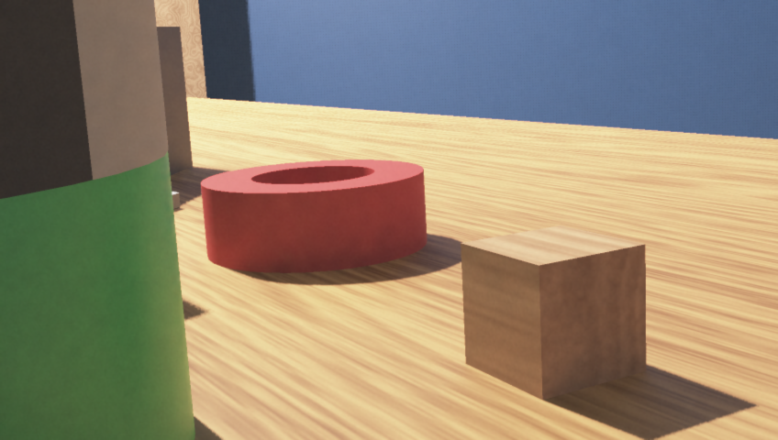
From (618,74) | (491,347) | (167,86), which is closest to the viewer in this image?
(491,347)

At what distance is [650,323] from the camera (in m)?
0.176

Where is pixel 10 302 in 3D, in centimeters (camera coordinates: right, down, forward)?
(-3.7, 0.8, 9.5)

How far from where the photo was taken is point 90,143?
0.338ft

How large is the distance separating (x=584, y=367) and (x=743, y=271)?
0.256 feet

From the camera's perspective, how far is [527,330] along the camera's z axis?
0.143m

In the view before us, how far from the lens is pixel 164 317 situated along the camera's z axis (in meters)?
0.119

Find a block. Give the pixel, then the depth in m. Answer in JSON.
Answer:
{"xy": [554, 309], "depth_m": 0.141}

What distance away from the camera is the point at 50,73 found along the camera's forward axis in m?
0.097

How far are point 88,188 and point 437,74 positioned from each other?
2750 millimetres

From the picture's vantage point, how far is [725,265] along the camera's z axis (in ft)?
0.702

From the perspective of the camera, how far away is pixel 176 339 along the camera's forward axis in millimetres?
124

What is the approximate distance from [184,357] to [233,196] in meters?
0.104

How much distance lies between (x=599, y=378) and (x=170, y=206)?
0.068 meters

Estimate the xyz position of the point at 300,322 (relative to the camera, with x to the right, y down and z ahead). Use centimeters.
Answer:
(-1.7, 2.0, 18.9)

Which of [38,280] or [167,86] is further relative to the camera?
[167,86]

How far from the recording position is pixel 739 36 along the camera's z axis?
2759 millimetres

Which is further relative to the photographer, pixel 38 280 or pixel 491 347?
pixel 491 347
